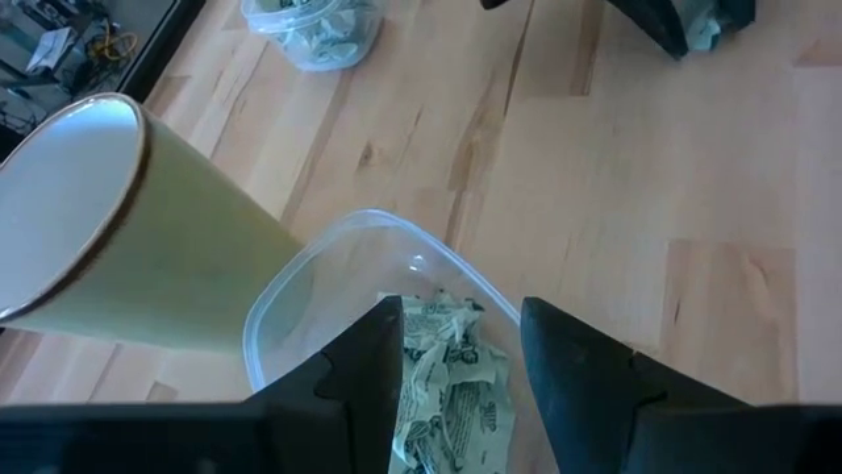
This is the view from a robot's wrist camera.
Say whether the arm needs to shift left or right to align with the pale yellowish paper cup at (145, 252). Left!
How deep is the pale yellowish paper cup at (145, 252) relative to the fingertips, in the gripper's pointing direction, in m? About 0.041 metres, forward only.
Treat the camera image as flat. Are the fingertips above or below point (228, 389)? In the camera image, the fingertips are above point (228, 389).
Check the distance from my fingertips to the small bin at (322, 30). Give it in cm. approx 24.6 centimetres
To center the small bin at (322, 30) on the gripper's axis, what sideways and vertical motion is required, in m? The gripper should go 0.079 metres to the left and 0.091 metres up.
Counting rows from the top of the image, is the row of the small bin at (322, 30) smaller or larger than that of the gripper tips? The row number is smaller for the small bin at (322, 30).
